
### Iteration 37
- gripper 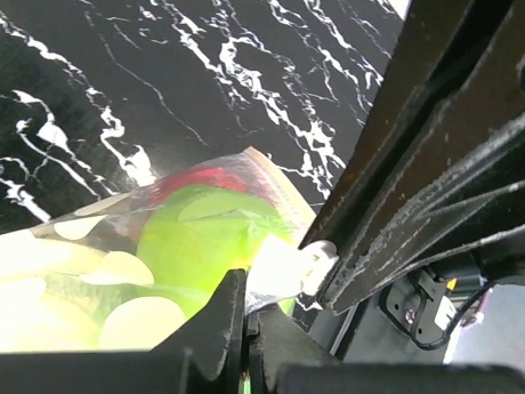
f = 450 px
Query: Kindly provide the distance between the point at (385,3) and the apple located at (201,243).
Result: 500 millimetres
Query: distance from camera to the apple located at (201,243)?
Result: 167 millimetres
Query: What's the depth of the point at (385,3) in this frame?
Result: 562 millimetres

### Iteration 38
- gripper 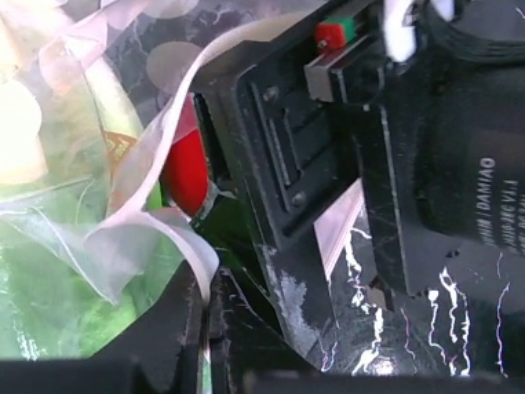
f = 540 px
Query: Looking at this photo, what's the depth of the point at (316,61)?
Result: 129 millimetres
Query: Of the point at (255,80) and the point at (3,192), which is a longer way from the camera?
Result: the point at (3,192)
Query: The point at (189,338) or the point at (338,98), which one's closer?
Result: the point at (189,338)
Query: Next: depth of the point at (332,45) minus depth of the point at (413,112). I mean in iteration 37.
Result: 384 millimetres
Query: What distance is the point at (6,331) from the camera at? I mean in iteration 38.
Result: 166 millimetres

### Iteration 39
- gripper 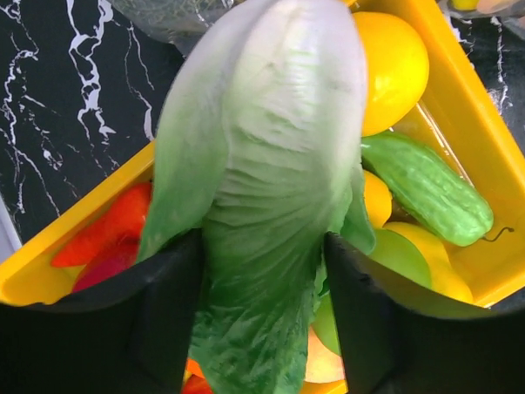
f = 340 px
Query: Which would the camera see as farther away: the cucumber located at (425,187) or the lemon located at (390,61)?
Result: the cucumber
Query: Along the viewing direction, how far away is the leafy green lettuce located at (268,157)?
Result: 120 millimetres
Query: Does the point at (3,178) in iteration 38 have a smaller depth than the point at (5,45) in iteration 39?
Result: yes
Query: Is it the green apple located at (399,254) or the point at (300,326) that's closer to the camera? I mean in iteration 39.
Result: the point at (300,326)
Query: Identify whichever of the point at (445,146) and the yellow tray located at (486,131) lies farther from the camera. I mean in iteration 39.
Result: the point at (445,146)
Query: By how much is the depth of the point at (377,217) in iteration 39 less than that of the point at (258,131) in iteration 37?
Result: 163 millimetres
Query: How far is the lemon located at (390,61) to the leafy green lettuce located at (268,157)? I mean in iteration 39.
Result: 129 millimetres
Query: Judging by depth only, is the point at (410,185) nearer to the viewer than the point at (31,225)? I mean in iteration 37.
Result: yes
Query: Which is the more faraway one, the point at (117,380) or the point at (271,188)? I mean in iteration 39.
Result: the point at (271,188)
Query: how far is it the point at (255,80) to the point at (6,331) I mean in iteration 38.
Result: 116 millimetres
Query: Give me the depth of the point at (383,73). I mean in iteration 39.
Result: 202 millimetres
